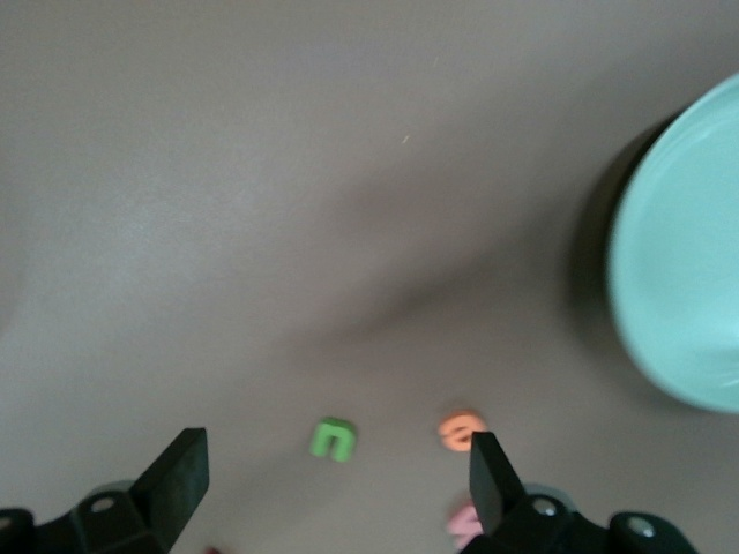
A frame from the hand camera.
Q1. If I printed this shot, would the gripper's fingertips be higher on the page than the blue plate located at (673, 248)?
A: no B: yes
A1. A: no

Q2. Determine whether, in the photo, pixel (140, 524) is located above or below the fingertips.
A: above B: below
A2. B: below

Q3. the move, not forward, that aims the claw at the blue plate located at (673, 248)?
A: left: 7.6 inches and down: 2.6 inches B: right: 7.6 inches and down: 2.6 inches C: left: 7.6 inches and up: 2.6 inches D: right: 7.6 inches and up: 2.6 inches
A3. D: right: 7.6 inches and up: 2.6 inches

